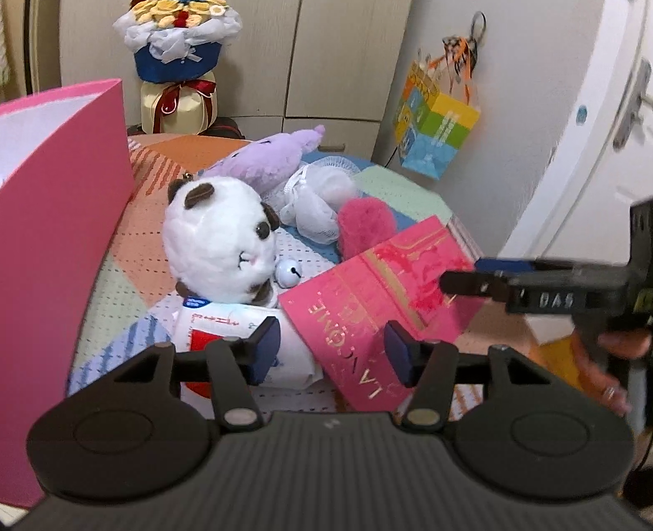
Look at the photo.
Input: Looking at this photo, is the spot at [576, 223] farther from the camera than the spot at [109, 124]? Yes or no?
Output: yes
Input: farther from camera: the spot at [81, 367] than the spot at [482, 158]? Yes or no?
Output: no
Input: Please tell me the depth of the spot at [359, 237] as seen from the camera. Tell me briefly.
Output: The spot at [359, 237] sits about 222 millimetres away.
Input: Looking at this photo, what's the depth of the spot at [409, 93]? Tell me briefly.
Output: I'd estimate 693 millimetres.
